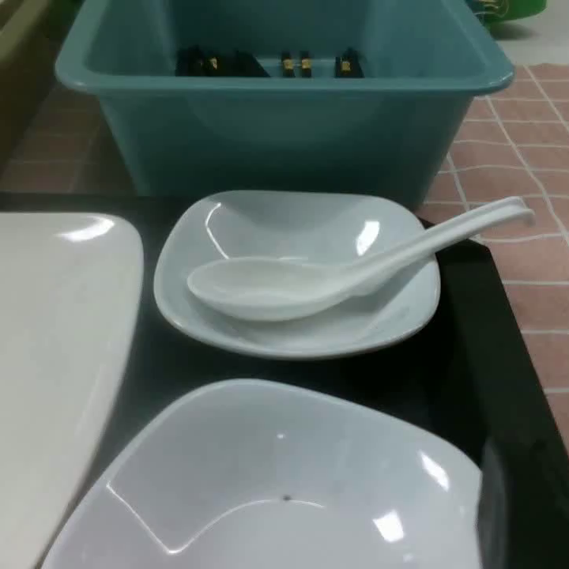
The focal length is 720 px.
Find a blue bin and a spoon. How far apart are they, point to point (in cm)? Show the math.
Blue bin: pixel (321, 133), depth ~ 37.0 cm
Spoon: pixel (261, 289), depth ~ 35.4 cm
Gap across the image ~ 8.6 cm
Depth gap = 37.0 - 35.4 = 1.6 cm
Distance = sqrt(gap across the image**2 + depth gap**2) = sqrt(8.6**2 + 1.6**2) = 8.7 cm
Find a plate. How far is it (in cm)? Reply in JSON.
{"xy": [318, 227], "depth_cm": 37.8}
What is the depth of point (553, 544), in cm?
8.1
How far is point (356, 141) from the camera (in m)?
0.38
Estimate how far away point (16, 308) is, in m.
0.33
